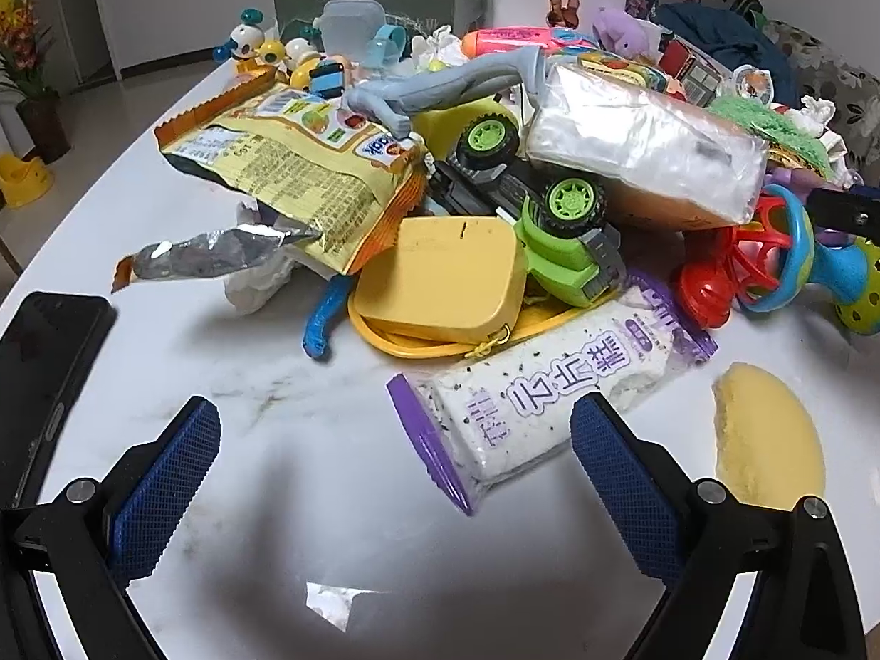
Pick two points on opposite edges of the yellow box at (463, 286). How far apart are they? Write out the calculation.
Physical span ≈ 6.5 cm
Endpoints: (356, 286), (524, 286)
Span in pixels = 524 - 356 = 168 px
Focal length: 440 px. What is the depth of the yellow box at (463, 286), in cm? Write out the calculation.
Depth = focal length × physical span / span in pixels = 440 × 6.5 / 168 = 17.0 cm
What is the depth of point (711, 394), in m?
0.15
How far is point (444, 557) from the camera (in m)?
0.12
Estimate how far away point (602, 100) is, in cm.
13.3
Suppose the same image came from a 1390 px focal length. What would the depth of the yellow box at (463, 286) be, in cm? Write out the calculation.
Depth = focal length × physical span / span in pixels = 1390 × 6.5 / 168 = 53.8 cm
